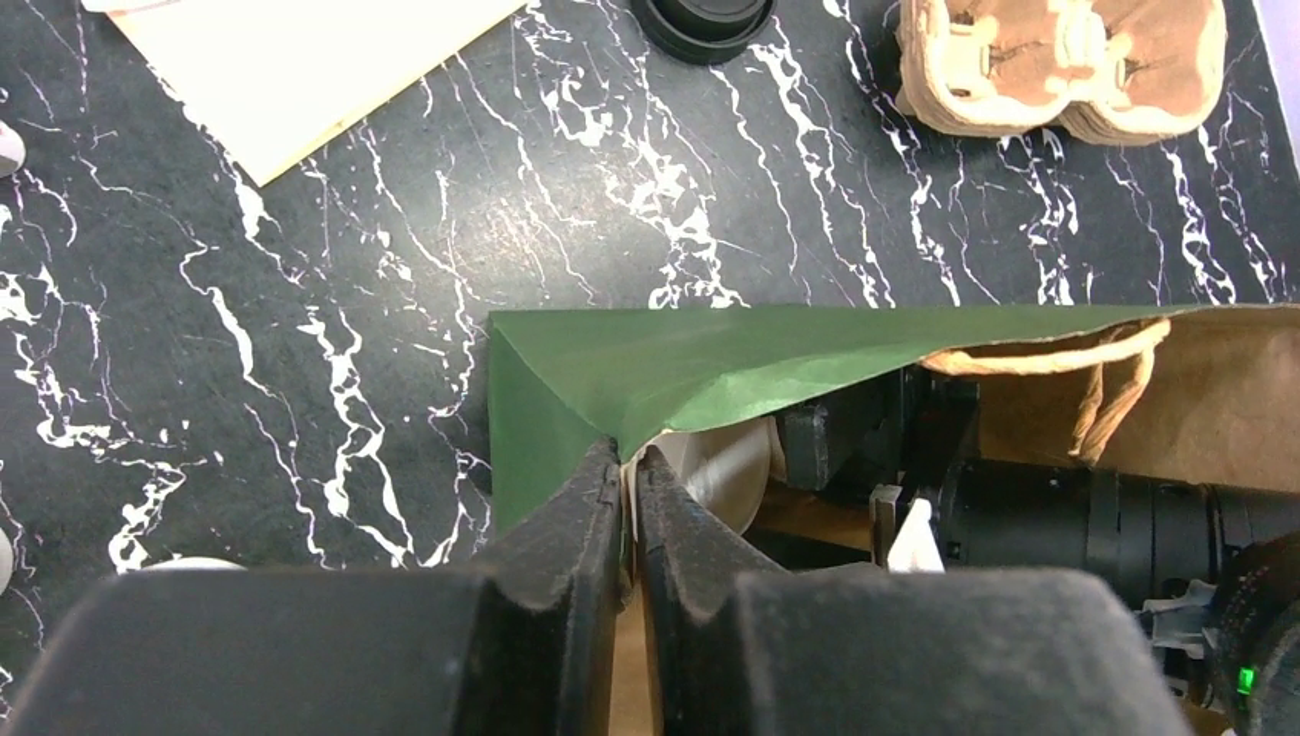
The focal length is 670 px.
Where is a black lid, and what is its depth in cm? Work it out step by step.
Location: (701, 29)
Edges: (644, 32), (759, 32)
Size in pixels = 759 - 644 = 115 px
Actual size: about 6.8 cm
Depth = focal length * actual size / size in pixels = 670 * 6.8 / 115 = 39.6 cm
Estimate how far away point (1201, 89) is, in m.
0.41
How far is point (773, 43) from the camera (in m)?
0.41
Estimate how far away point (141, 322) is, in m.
0.34
